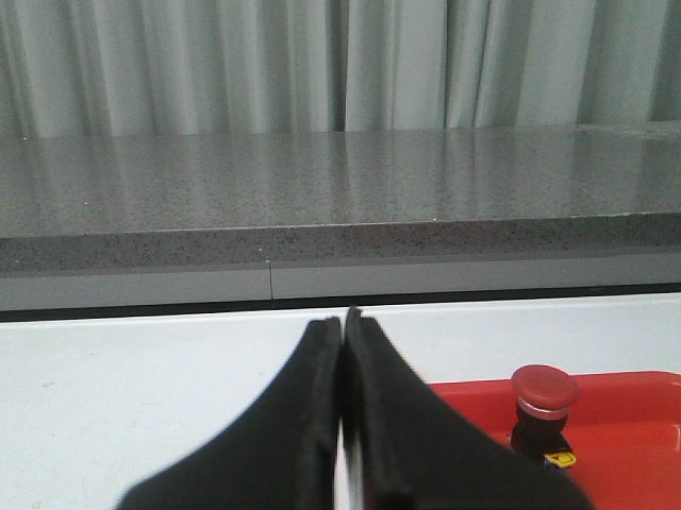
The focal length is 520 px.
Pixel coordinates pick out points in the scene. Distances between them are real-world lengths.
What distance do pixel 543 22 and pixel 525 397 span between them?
1006 millimetres

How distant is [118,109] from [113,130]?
0.044 meters

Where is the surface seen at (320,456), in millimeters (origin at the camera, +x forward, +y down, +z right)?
(71, 30, -3)

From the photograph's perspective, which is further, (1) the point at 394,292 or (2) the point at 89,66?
(2) the point at 89,66

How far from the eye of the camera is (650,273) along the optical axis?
1.939 feet

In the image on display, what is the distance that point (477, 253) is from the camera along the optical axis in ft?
1.854

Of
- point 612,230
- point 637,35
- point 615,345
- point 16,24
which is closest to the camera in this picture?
point 615,345

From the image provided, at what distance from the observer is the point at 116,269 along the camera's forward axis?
555 mm

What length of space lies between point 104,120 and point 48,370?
0.778m

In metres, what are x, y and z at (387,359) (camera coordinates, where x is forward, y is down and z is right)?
(0.098, 0.024, 0.009)

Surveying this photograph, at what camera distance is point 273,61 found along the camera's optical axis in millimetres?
1073

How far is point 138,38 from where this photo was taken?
107.0cm

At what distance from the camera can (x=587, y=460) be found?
361mm

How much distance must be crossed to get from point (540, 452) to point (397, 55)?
905mm

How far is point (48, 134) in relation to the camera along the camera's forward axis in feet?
3.571

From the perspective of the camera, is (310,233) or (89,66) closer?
(310,233)

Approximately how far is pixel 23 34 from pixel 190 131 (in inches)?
13.75

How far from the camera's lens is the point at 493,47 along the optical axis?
1086mm

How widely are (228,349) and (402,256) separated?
20.4cm

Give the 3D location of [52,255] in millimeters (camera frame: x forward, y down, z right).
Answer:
(544, 25, -298)

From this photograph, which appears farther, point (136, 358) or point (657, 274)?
point (657, 274)

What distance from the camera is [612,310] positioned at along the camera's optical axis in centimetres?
55.3

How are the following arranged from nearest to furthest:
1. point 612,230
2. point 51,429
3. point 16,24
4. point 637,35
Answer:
1. point 51,429
2. point 612,230
3. point 16,24
4. point 637,35
